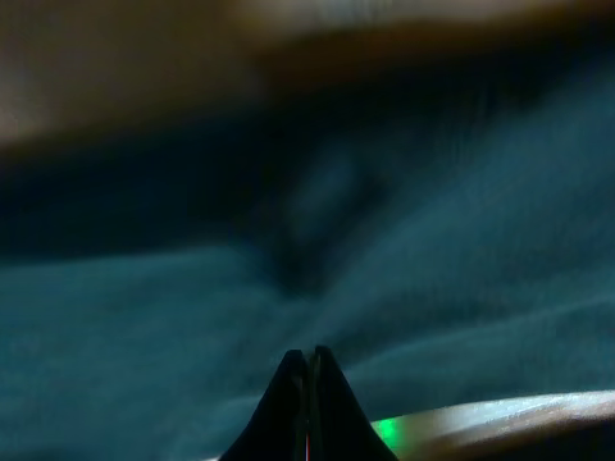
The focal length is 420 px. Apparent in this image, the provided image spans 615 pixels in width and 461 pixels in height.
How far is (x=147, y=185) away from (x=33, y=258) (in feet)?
0.111

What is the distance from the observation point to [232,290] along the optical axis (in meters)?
0.106

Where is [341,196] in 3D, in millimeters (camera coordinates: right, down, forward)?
(7, -7, 91)

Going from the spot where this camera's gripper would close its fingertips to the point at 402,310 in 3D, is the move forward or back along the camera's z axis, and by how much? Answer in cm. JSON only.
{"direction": "forward", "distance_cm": 2.3}

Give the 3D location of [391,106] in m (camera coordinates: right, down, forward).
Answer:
(0.016, -0.023, 0.078)

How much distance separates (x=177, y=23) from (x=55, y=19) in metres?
0.018

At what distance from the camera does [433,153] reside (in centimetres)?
8.6

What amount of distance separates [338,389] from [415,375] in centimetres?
7.9

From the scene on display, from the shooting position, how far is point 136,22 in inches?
2.51

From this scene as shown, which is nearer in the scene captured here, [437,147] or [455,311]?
[437,147]

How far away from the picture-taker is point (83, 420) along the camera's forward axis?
0.139 metres

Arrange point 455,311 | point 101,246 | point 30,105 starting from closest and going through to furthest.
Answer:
1. point 30,105
2. point 101,246
3. point 455,311

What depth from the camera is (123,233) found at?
91 mm

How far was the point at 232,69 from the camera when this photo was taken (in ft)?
0.231

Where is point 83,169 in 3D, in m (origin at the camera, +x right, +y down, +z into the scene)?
(-0.043, -0.012, 0.080)

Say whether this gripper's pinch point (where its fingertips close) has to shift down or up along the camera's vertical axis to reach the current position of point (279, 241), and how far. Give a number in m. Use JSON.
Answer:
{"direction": "up", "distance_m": 0.032}

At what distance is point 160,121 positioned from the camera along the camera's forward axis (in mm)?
75

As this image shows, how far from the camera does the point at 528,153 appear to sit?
0.088 m

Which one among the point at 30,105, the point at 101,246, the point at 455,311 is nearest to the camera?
the point at 30,105

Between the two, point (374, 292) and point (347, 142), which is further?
point (374, 292)

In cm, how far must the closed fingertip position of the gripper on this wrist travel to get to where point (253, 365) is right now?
3.8

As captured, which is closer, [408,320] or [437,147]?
[437,147]

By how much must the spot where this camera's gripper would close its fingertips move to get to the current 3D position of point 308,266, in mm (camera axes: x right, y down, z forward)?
(1, -25, 9)

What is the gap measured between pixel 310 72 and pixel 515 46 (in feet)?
0.120

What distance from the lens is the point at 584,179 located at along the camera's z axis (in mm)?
93

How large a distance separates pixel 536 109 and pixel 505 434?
0.516ft

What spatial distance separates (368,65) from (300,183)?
0.027 metres
